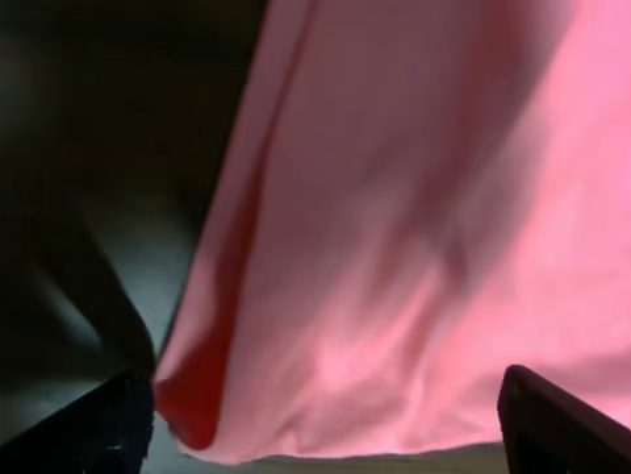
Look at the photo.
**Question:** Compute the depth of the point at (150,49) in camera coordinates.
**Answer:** Approx. 77 mm.

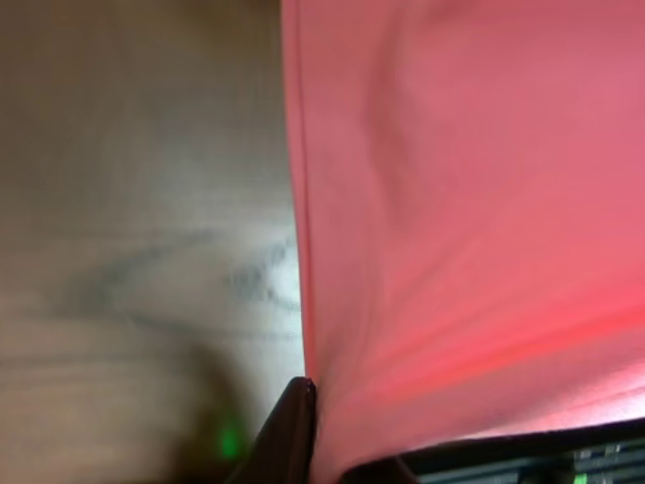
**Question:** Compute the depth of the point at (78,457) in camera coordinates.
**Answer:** Approx. 292 mm.

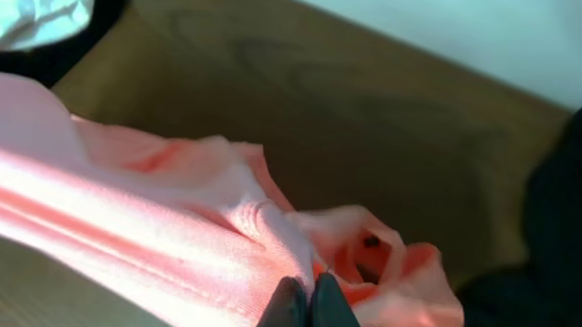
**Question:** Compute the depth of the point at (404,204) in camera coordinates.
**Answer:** Approx. 503 mm.

